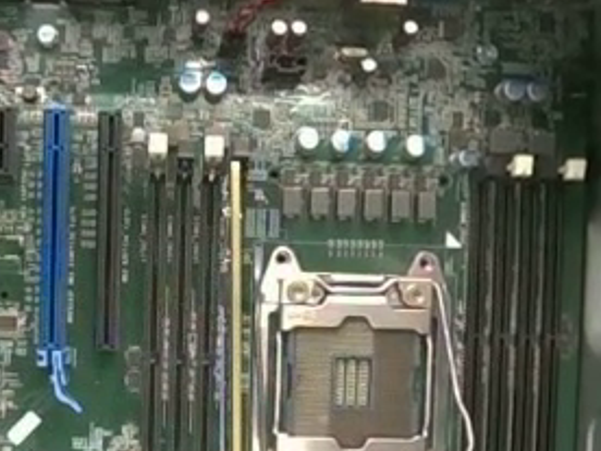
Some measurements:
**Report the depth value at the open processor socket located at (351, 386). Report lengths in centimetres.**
The camera is 33.5 centimetres from the open processor socket located at (351, 386).

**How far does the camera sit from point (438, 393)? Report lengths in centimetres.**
34.0 centimetres.

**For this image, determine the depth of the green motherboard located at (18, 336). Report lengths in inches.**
Roughly 12.5 inches from the viewpoint.

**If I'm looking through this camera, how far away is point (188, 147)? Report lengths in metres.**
Roughly 0.327 metres.

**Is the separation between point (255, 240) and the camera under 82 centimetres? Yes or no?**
Yes.

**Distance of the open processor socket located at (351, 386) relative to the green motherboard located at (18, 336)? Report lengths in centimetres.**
Looks like 13.1 centimetres.

